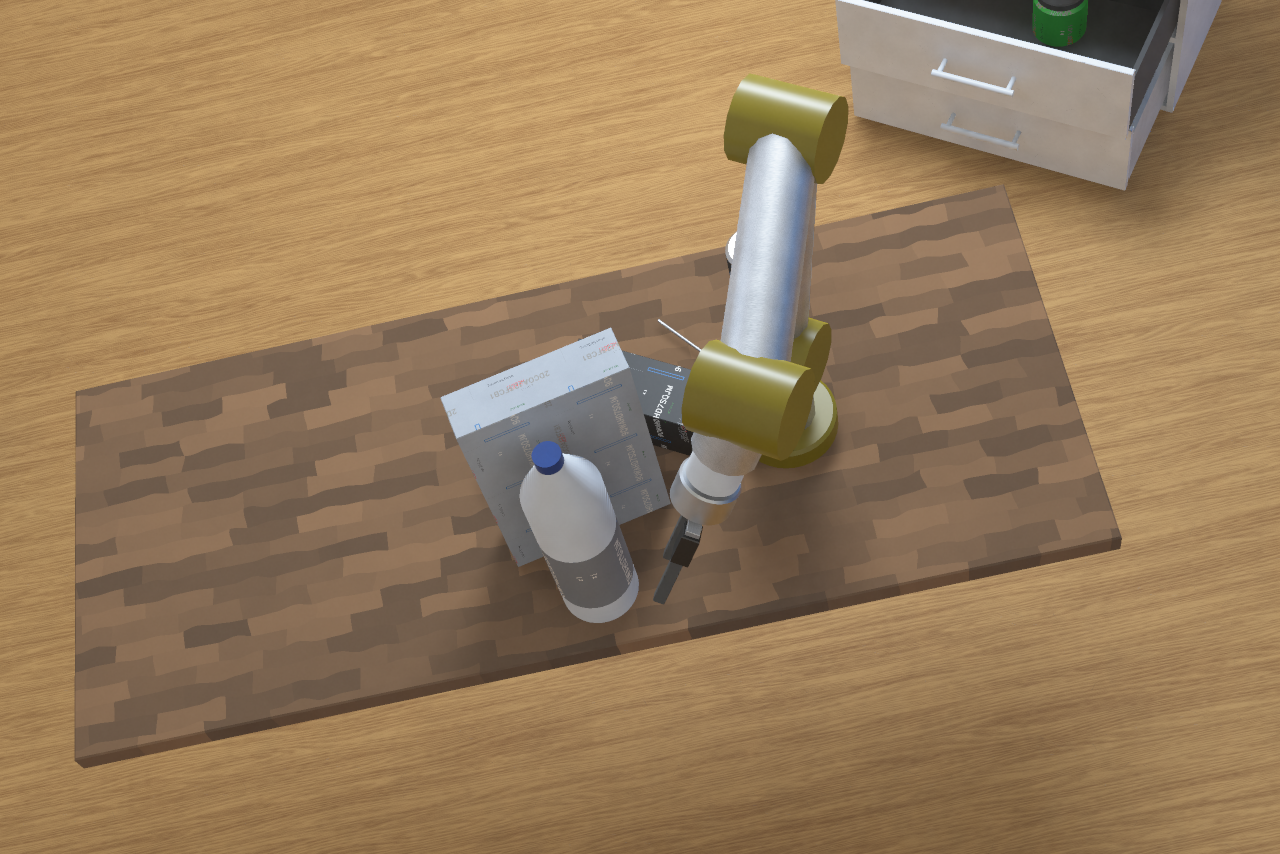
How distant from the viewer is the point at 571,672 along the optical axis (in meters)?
2.77

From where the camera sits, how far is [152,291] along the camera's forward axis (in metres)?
3.26

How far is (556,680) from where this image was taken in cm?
276.4

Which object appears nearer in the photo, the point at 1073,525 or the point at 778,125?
the point at 778,125

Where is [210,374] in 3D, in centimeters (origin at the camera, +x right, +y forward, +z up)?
(-54.2, 233.7, 6.6)

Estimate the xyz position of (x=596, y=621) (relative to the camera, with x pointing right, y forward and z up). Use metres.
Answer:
(-0.049, 2.077, -0.218)

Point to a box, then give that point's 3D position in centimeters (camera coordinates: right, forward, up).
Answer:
(568, 413), at (-7.4, 191.3, 1.4)

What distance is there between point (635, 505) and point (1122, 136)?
3.917 ft

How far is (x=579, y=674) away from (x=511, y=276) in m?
0.75

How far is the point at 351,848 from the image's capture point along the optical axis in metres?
2.68

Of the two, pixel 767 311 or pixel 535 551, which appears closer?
pixel 767 311

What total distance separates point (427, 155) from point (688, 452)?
1.33 meters

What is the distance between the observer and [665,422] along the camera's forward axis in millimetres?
2119

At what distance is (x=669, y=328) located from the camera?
7.387ft

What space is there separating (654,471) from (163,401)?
0.67m

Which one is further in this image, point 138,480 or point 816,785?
point 816,785

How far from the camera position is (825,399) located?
84.23 inches

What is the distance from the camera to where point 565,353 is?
1.91 metres
